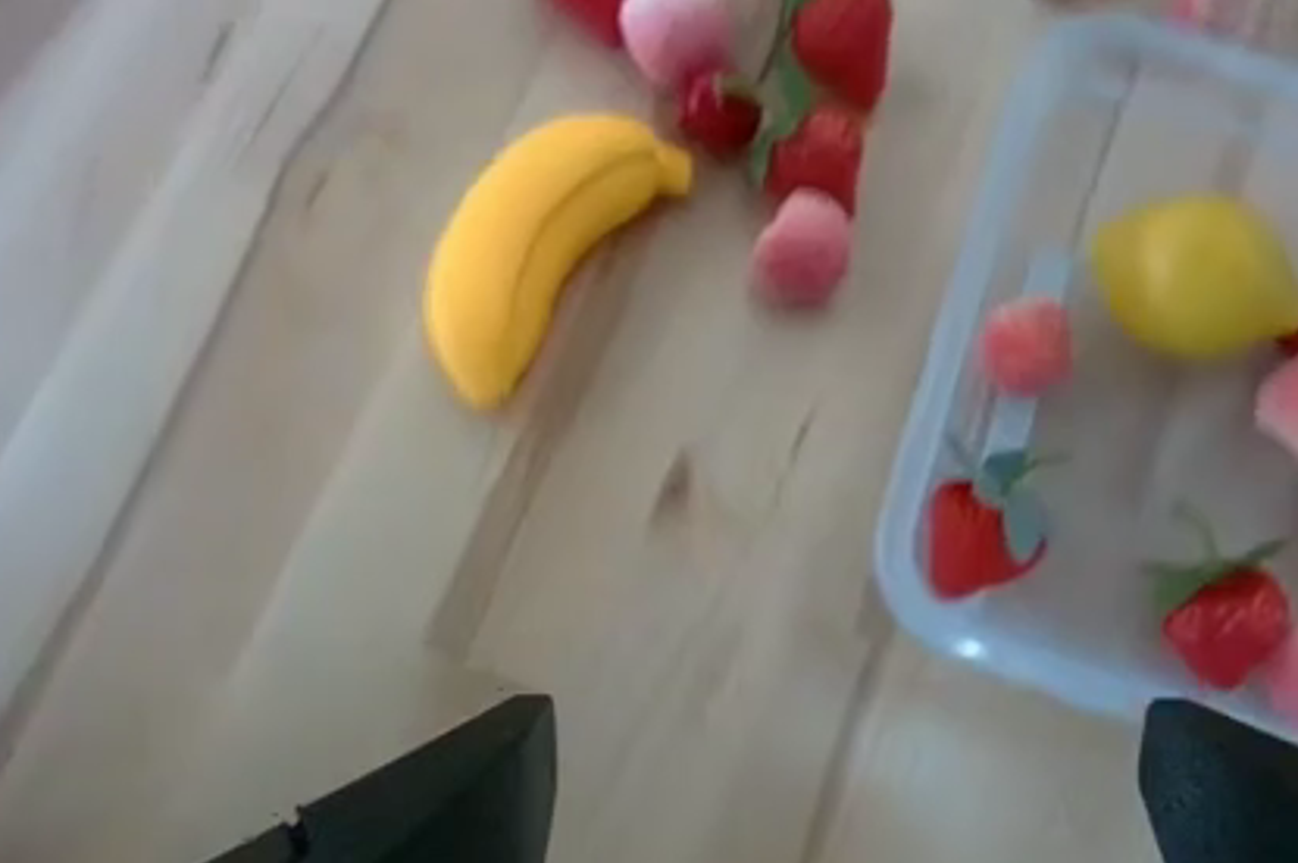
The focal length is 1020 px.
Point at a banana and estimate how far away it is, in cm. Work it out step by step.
Location: (589, 164)
Edges: (435, 352), (637, 122)
Size in the image = √((637 − 435)² + (352 − 122)²) = 306 px
Actual size ≈ 8.8 cm
Depth = focal length × actual size / size in the image = 1020 × 8.8 / 306 = 29.3 cm
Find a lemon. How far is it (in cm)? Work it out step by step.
Location: (1196, 273)
Edges: (1110, 312), (1281, 243)
Size in the image = √((1281 − 1110)² + (312 − 243)²) = 184 px
Actual size ≈ 4.9 cm
Depth = focal length × actual size / size in the image = 1020 × 4.9 / 184 = 27.2 cm
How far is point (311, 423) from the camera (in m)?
0.29
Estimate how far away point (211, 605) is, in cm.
27.7
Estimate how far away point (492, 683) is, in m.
0.28
